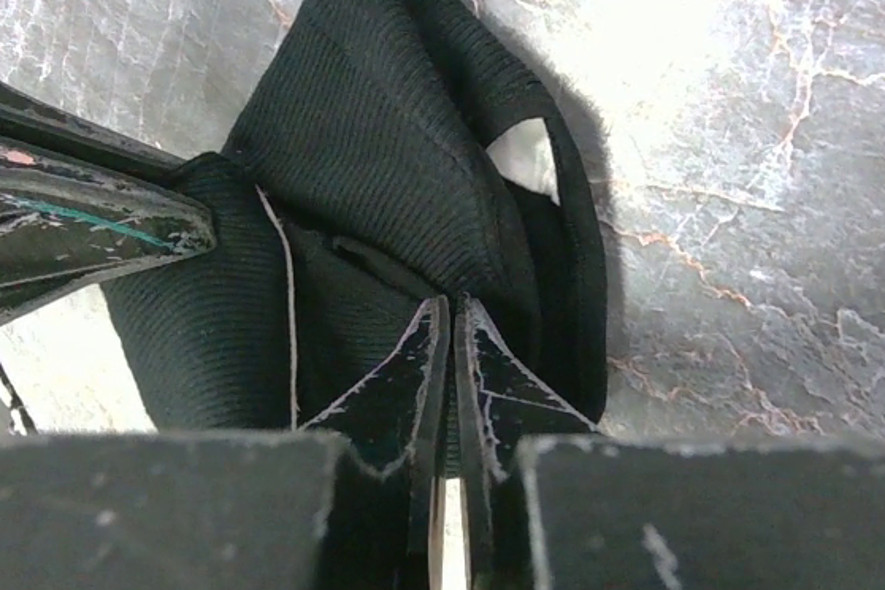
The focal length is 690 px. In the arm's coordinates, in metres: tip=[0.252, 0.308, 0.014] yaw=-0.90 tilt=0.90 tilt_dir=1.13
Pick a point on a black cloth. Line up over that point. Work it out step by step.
Black cloth: at (397, 89)
Where the gripper would land: (469, 306)
Offset right in the picture ≈ -0.008 m
Offset up in the picture ≈ 0.047 m
Picture right, in the arm's axes = (cos(yaw), sin(yaw)) = (cos(-0.90), sin(-0.90)) = (0.622, -0.783)
Picture up, in the arm's axes = (-sin(yaw), cos(yaw)) = (0.783, 0.622)
Move = offset right * picture right + offset up * picture up = -0.008 * (0.622, -0.783) + 0.047 * (0.783, 0.622) = (0.032, 0.035) m
Goal = tip + move = (0.252, 0.308) + (0.032, 0.035) = (0.284, 0.343) m
Length of the move = sqrt(0.032^2 + 0.035^2) = 0.047 m
Lined up to begin with (within 0.02 m)? 0.047 >= 0.02, so no
